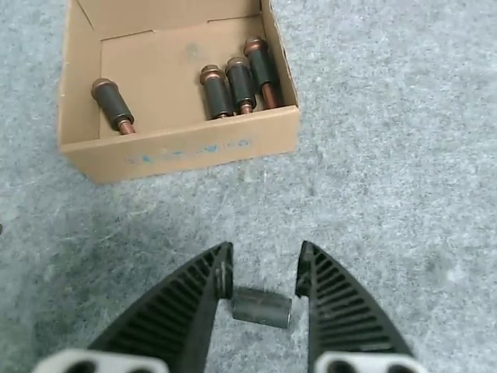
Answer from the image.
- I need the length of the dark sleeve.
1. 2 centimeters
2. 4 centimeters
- 2
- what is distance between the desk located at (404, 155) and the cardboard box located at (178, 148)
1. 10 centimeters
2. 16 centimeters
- 2
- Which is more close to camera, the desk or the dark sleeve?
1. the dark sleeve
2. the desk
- 1
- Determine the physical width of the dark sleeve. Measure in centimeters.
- 2 centimeters.
